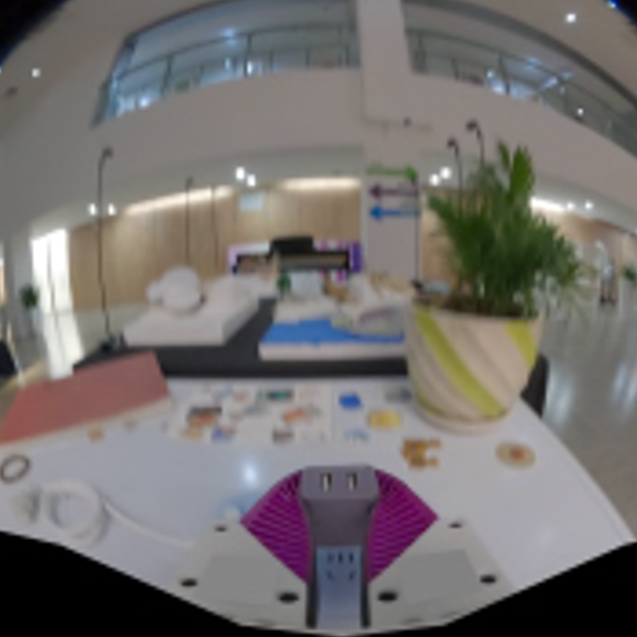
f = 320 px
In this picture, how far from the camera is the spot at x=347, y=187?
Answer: 210.3 inches.
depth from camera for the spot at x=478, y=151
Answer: 119.3 inches.
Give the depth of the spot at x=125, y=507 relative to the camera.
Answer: 9.0 inches.
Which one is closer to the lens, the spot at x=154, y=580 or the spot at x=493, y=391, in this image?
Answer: The spot at x=154, y=580.
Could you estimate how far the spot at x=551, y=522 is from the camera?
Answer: 7.2 inches.
